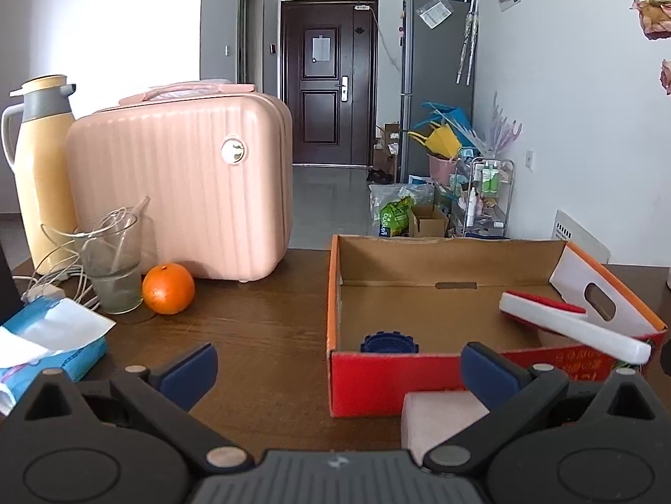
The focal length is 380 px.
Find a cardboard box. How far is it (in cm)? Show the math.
Pixel: (428, 223)
Edge pixels: (410, 221), (448, 221)
Span in pixels = 448 − 410 = 38 px
Physical span ≈ 22.8 cm
Distance from the camera = focal length × physical span ÷ span in pixels = 380 × 22.8 ÷ 38 = 228.0 cm
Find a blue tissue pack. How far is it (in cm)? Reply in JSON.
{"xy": [76, 362], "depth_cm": 28.3}
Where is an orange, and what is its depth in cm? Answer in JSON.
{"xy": [167, 285], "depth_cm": 39.6}
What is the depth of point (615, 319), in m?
0.34
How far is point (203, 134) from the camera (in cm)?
39.2
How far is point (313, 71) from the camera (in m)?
4.23
